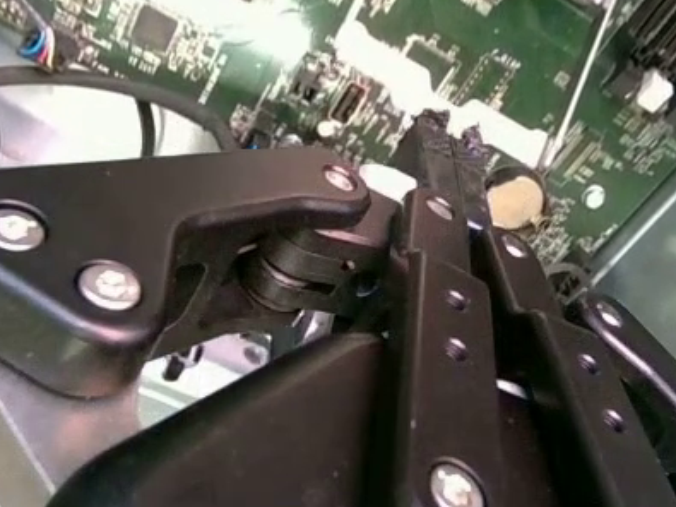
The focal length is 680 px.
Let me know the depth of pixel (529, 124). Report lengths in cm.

21 cm

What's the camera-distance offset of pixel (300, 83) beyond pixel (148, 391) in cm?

4 cm

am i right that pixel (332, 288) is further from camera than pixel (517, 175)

No

